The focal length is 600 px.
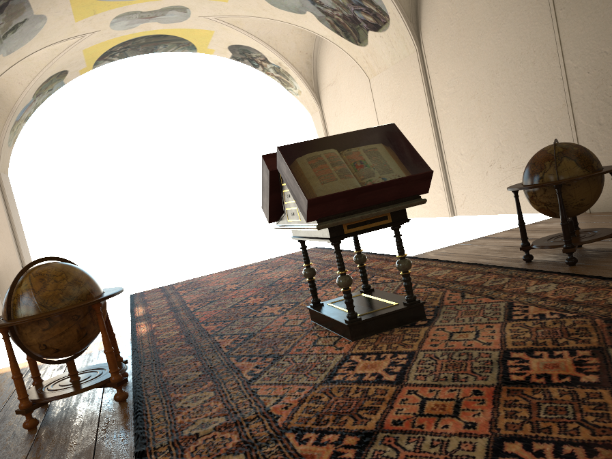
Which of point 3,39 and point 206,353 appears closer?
point 206,353

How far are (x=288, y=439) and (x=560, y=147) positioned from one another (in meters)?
5.05

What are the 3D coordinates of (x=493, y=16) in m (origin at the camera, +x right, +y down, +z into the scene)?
(3.71, -4.20, 12.09)

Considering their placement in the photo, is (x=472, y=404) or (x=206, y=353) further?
(x=206, y=353)

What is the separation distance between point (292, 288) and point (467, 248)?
290 centimetres

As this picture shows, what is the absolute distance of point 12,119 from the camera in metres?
19.3

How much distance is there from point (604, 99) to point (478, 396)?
7.77m

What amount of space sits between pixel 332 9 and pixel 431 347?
13322 millimetres

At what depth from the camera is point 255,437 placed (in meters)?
3.91

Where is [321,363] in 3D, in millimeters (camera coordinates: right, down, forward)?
(136, 1162, 5186)

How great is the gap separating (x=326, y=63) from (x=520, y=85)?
1031 cm

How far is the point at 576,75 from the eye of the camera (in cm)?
1026

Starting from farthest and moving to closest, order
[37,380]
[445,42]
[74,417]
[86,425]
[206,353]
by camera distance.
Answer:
[445,42] > [206,353] > [37,380] > [74,417] > [86,425]

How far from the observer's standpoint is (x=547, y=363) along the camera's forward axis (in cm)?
405

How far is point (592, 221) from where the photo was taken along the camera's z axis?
31.6ft

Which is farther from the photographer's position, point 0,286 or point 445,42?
point 0,286

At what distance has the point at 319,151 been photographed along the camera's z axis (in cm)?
575

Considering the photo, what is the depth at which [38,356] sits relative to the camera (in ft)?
18.0

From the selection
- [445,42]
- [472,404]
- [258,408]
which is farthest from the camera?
[445,42]

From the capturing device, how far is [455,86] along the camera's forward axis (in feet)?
45.6

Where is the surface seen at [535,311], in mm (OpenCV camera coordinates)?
(2030, 723, 5306)

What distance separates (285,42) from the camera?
20840 mm

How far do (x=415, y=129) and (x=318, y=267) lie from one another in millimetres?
6344
